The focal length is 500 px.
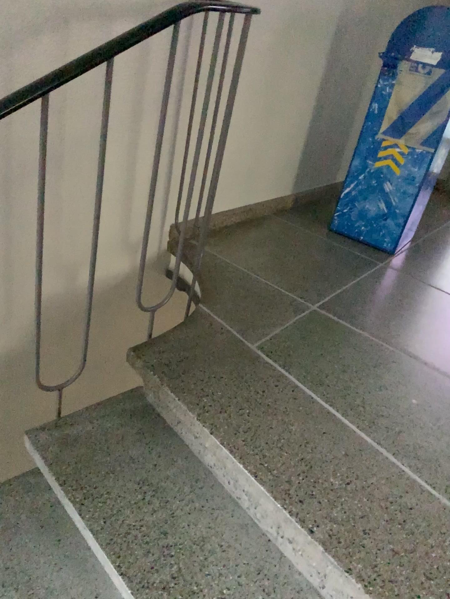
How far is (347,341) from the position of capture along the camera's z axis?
174 cm

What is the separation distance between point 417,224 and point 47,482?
7.87ft

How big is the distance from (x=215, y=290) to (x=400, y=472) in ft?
3.00

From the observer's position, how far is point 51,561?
1.22 metres

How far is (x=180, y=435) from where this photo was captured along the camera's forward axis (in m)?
1.40

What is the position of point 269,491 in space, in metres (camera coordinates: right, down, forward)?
(0.10, 0.45, 1.12)

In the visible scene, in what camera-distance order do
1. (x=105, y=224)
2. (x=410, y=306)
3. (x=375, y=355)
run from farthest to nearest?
1. (x=410, y=306)
2. (x=105, y=224)
3. (x=375, y=355)

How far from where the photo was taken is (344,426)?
1353 millimetres

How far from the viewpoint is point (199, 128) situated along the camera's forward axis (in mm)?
1376

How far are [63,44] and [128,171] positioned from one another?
0.51m

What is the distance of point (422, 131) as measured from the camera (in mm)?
2250

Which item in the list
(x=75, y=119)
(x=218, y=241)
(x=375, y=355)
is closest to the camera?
(x=75, y=119)

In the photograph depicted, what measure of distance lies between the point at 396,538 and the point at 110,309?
4.67ft

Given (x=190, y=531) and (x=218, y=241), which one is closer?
(x=190, y=531)

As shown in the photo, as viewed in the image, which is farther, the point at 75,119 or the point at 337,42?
the point at 337,42

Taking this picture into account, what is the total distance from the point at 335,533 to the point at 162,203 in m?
1.40

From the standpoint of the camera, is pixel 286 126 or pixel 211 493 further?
pixel 286 126

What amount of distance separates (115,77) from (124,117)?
134mm

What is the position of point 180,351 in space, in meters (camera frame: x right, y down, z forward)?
(-0.13, 0.18, 1.50)

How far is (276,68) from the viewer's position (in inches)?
88.0

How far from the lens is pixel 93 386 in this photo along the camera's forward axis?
2174mm

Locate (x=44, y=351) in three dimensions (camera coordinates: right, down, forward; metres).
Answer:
(-0.68, 0.22, 1.88)

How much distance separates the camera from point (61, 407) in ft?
6.90
